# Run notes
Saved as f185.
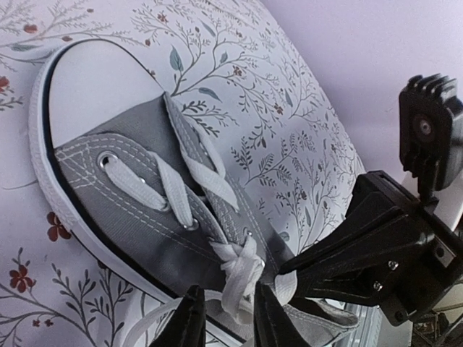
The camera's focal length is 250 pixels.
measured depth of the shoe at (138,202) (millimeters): 105
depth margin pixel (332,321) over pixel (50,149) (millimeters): 41
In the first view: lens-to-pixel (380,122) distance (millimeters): 502
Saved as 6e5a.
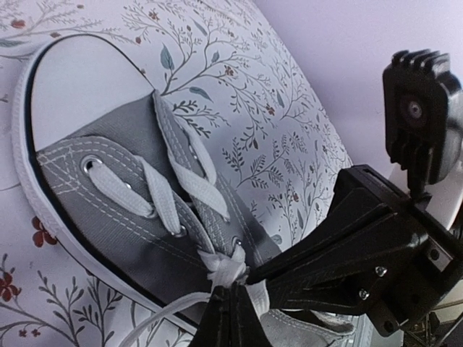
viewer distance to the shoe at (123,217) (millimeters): 97
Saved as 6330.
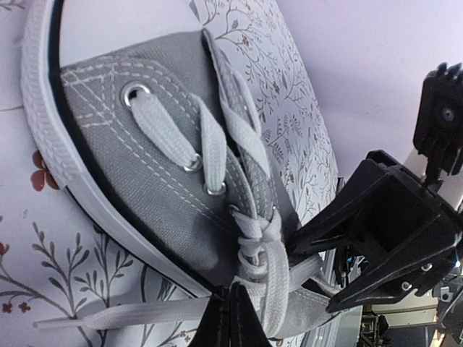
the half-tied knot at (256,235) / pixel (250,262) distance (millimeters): 13
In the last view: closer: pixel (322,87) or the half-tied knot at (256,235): half-tied knot at (256,235)
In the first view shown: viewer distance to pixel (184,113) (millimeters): 193
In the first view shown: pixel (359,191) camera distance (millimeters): 156
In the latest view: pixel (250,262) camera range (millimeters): 97
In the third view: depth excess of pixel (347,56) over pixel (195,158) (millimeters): 393
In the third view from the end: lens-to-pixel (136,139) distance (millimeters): 106
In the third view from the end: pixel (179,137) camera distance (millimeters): 115
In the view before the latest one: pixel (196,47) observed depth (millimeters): 240
